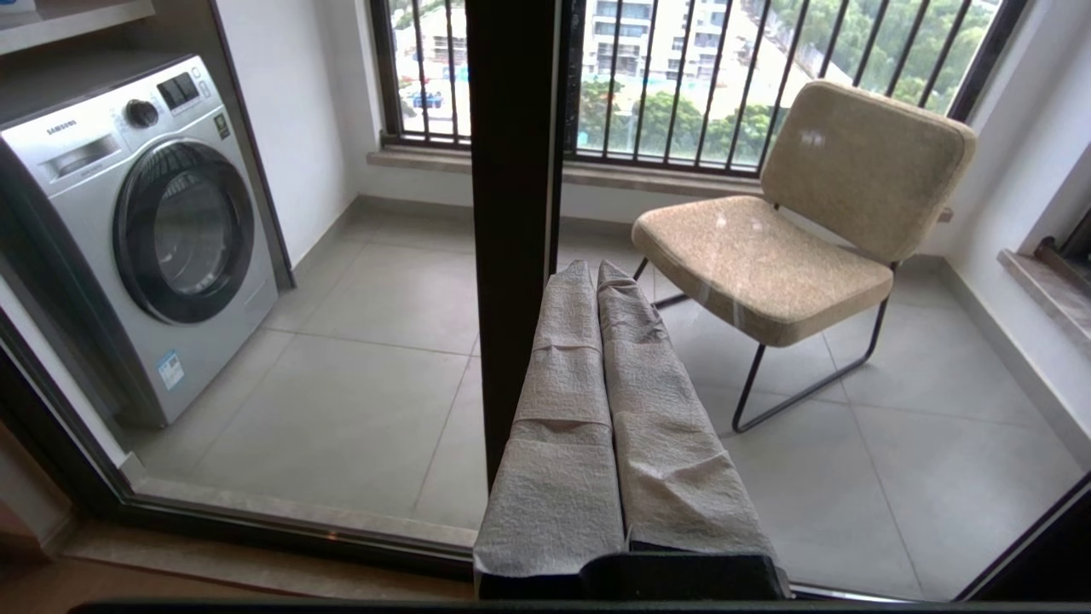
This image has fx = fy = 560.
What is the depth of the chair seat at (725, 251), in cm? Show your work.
Physical size: about 60.9 cm
Opposite edges: (651, 211), (846, 317)
Size in pixels = sqrt((846 - 651)^2 + (317 - 211)^2) = 222 px
Depth = focal length * physical size / size in pixels = 560 * 60.9 / 222 = 153.6 cm
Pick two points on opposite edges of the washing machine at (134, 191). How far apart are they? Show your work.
Physical size: about 85.1 cm
Opposite edges: (94, 56), (195, 397)
Size in pixels = sqrt((195 - 94)^2 + (397 - 56)^2) = 356 px
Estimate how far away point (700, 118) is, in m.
2.080
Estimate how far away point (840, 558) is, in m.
1.276
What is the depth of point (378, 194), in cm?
230.8
